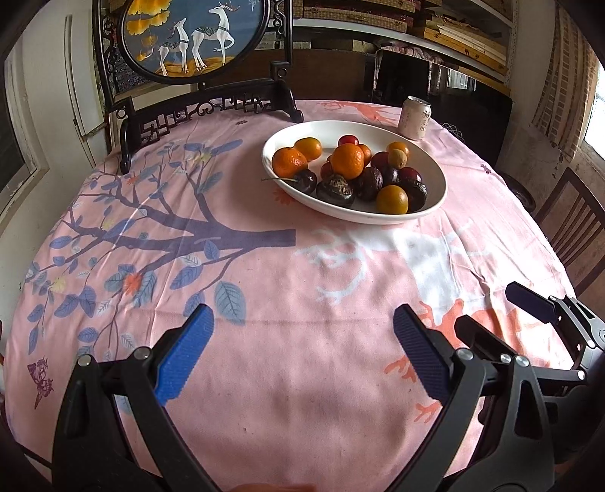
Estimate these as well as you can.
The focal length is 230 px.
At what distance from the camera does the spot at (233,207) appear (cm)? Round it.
26 centimetres
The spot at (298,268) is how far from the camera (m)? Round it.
0.21 metres
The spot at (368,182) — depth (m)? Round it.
0.24 metres
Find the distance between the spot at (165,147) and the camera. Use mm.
376 millimetres
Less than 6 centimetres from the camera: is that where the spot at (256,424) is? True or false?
false
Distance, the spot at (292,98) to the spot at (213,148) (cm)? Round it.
21 centimetres
